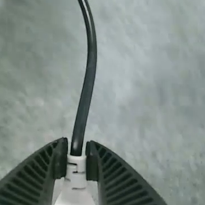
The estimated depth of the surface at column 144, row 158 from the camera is 0.291 m.
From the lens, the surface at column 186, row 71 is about 0.292 m away.
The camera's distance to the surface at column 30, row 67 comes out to 0.279 m.
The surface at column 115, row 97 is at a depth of 0.286 m.
